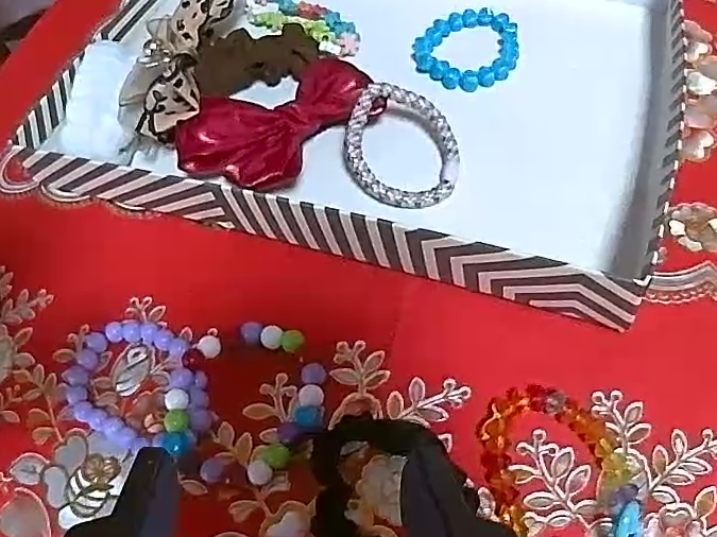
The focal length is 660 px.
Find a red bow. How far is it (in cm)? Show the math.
Pixel: (251, 143)
Opposite edges: (180, 164), (353, 104)
Size in the image = √((353 − 180)² + (164 − 104)²) = 183 px
True size ≈ 8.8 cm
Distance = focal length × true size ÷ size in the image = 660 × 8.8 ÷ 183 = 31.7 cm
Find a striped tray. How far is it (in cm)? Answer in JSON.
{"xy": [534, 278], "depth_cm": 22.7}
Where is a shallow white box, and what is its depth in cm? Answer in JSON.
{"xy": [551, 215], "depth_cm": 26.4}
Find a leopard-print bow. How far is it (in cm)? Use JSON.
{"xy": [163, 91], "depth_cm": 33.3}
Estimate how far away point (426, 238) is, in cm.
23.6
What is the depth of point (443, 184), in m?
0.281
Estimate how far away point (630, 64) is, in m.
0.297
